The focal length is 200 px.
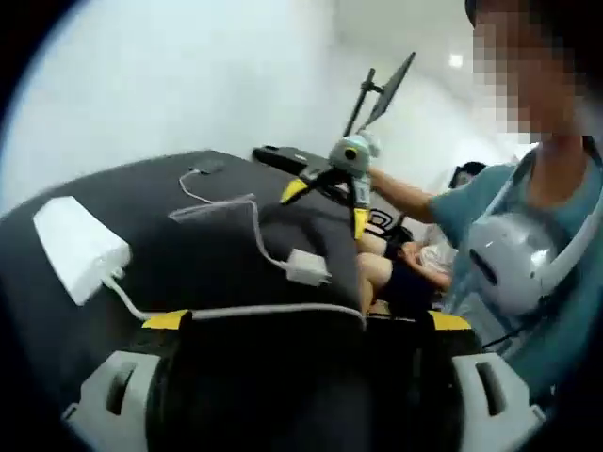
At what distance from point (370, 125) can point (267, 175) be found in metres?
1.966

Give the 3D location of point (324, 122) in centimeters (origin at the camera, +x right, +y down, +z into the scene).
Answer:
(23.5, -126.8, 219.1)

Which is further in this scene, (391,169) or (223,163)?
(391,169)

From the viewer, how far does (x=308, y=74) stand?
4.941 ft

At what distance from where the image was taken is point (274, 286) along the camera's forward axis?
24.5 centimetres

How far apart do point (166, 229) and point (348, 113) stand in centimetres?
241.9

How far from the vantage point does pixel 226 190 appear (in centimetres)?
46.4

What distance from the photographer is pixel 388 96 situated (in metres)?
0.642

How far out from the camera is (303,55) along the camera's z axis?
118.5 centimetres

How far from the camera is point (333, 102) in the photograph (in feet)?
6.755

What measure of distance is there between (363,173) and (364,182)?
0.059ft

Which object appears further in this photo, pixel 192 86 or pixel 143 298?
pixel 192 86

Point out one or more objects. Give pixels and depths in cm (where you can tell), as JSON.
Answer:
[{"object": "power strip", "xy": [80, 247]}, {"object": "charger", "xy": [307, 267], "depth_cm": 25.9}]

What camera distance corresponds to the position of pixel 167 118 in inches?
18.62

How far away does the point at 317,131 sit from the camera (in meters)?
2.247

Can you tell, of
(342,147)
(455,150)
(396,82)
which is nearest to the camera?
(342,147)

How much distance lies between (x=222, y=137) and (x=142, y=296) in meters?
0.937

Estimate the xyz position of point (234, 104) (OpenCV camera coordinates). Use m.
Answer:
(-0.354, -0.612, 0.811)
